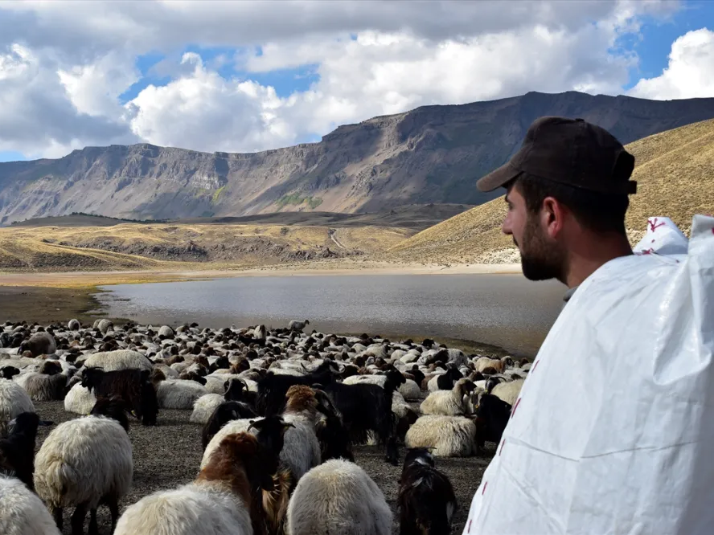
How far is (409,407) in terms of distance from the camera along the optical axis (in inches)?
455

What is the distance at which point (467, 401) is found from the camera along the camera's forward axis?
12433mm

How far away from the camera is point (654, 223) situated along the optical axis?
6.56 feet

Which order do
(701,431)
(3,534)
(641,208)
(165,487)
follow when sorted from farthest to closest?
1. (641,208)
2. (165,487)
3. (3,534)
4. (701,431)

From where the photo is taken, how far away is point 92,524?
6412 mm

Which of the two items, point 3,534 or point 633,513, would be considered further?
point 3,534

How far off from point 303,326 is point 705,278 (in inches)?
1206

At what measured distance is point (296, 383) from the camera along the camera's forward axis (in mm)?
10179

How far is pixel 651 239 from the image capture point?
185 centimetres

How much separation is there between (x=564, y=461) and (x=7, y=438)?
6193mm

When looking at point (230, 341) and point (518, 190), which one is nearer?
point (518, 190)

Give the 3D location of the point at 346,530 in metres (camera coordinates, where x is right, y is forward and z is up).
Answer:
(-0.08, 5.30, -2.11)

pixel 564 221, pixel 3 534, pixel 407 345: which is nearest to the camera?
pixel 564 221

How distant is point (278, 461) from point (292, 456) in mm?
901

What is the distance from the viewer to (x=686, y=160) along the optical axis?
255ft

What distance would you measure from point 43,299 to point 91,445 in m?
44.9

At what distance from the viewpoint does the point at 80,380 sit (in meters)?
12.7

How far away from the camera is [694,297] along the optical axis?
1371 millimetres

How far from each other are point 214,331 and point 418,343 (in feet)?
29.6

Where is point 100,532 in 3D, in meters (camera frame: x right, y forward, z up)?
(-2.56, 6.58, -2.65)

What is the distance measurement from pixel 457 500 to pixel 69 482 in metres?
4.20

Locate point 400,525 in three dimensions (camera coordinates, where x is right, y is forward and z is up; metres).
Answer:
(0.41, 6.20, -2.42)

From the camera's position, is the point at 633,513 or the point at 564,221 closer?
the point at 633,513
